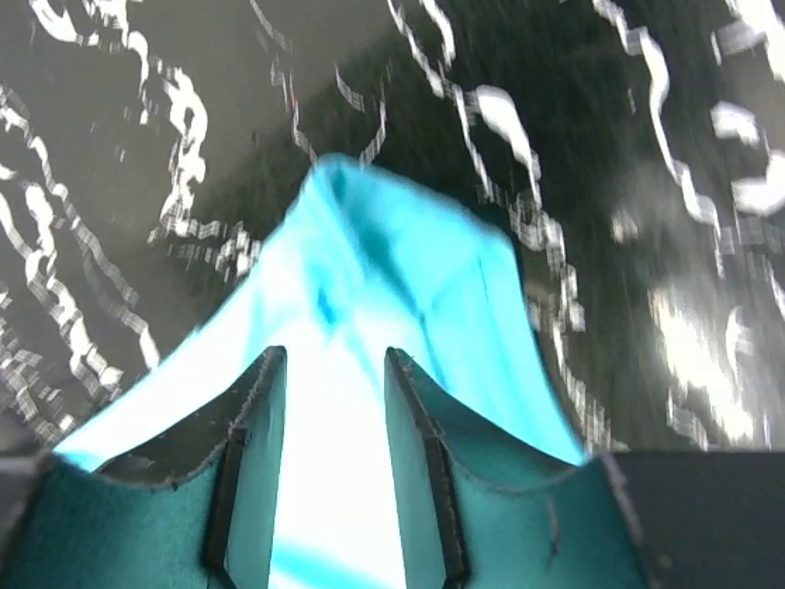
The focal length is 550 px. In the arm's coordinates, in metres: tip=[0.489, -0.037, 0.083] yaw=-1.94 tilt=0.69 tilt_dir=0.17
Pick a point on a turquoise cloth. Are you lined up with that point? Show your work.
Turquoise cloth: at (373, 264)
Going straight down, the gripper lands at: (402, 295)
Offset right in the image ≈ -0.011 m
Offset up in the image ≈ 0.012 m
Image right, in the arm's axes = (cos(yaw), sin(yaw)) = (cos(-1.94), sin(-1.94)) = (-0.361, -0.933)
Image up, in the arm's axes = (-sin(yaw), cos(yaw)) = (0.933, -0.361)
Move = offset right × image right + offset up × image up = -0.011 × (-0.361, -0.933) + 0.012 × (0.933, -0.361) = (0.015, 0.006) m
Goal = tip + move = (0.489, -0.037) + (0.015, 0.006) = (0.504, -0.031) m
Distance to move = √(0.015² + 0.006²) = 0.016 m
Lined up (within 0.02 m)? 0.016 < 0.02, so yes
